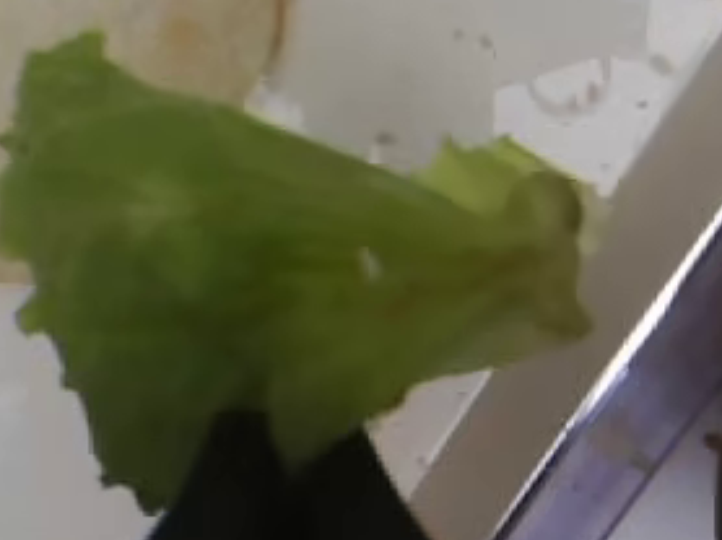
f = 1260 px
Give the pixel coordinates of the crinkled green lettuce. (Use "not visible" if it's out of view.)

(258, 266)

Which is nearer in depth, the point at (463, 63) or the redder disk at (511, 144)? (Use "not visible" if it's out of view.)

not visible

